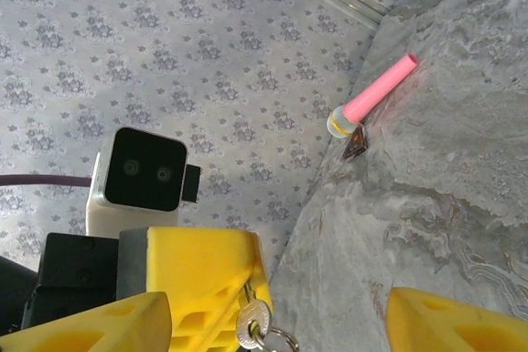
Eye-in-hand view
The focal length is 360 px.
<question>Along the approach vector, what's the offset from the TCP to the silver key at pixel (255, 325)? I need it in mm. Answer in a sentence.</question>
<answer>Looking down the gripper's axis, the fingertips are behind the silver key at pixel (255, 325) by 12 millimetres.</answer>
<question>Tell me the sideways distance I'd have to cover to line up with the silver key at pixel (255, 325). I need it in mm. Answer in a sentence.</question>
<answer>Relative to the jaws, the side-to-side position of the silver key at pixel (255, 325) is 7 millimetres to the left.</answer>
<question>Teleop question: on the wrist feed, do I drive up or down to aim at the silver key at pixel (255, 325)? Answer in a sentence.</question>
<answer>For the fingers to point right at the silver key at pixel (255, 325), the wrist-cam view says move down.</answer>
